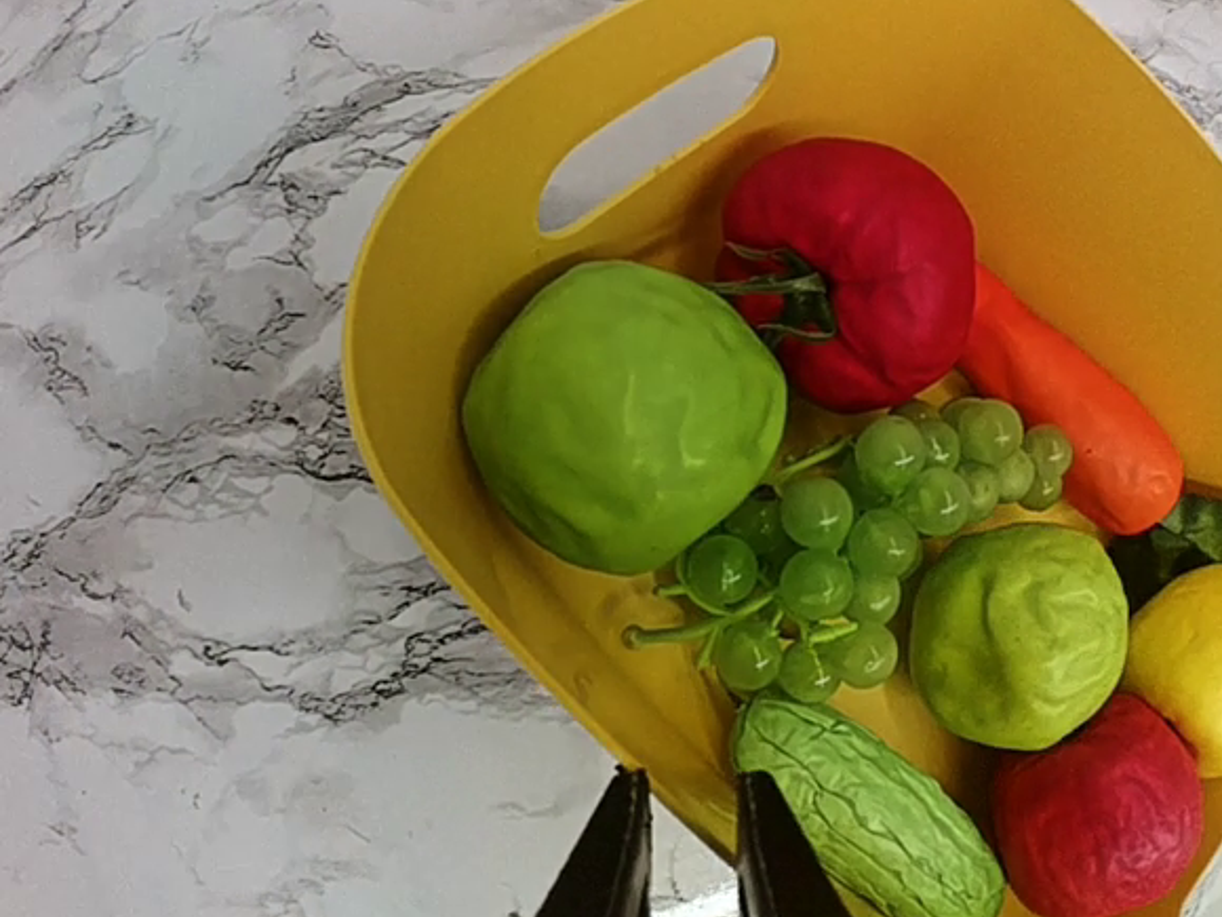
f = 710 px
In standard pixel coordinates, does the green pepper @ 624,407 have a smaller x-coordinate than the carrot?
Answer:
Yes
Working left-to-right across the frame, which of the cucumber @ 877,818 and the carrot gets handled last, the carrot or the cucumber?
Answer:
The carrot
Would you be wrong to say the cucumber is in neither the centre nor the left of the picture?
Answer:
No
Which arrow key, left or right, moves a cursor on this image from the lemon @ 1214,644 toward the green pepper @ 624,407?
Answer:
Left
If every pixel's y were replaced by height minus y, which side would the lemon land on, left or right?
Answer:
Right
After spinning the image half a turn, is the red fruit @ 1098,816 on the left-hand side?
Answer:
Yes
